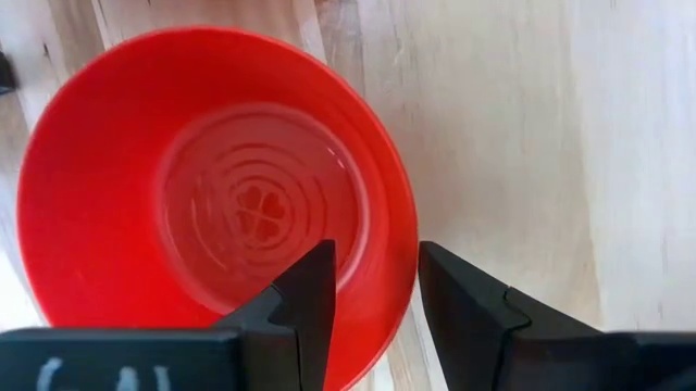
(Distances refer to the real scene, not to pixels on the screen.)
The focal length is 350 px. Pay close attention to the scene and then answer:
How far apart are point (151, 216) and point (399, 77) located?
119mm

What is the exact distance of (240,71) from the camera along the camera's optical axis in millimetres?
116

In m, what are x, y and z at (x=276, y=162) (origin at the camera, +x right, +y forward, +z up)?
(-0.030, 0.145, 0.015)

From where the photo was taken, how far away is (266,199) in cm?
14.8

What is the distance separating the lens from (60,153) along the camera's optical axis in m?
0.114

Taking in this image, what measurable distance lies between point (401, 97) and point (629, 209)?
109mm

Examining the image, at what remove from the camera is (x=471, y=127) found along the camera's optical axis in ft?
0.485

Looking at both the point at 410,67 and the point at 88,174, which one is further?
the point at 410,67

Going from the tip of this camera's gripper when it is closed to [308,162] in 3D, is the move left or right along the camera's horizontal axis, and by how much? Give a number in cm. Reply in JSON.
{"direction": "left", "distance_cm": 2.8}

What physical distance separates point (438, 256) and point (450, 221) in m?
0.064

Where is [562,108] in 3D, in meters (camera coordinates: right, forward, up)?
(0.088, 0.145, 0.038)

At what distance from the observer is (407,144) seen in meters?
0.150

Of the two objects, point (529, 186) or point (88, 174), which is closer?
point (88, 174)

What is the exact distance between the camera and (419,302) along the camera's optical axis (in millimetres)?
159

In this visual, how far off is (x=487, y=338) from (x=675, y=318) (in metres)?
0.151

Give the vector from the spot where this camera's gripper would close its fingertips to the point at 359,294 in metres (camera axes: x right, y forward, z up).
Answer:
(-0.007, 0.024, -0.017)

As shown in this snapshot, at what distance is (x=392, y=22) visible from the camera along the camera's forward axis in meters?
0.143

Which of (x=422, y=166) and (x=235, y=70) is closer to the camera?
(x=235, y=70)

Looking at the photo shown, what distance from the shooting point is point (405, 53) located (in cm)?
14.5

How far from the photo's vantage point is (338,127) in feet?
0.428

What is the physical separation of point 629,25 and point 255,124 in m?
0.154

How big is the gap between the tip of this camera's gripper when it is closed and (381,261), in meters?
0.025

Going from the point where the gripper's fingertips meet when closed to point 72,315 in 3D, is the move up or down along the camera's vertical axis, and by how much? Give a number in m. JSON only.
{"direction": "down", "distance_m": 0.020}

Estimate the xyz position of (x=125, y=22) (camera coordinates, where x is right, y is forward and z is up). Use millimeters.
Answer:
(-96, 149, 76)

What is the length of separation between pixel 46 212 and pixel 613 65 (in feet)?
0.716
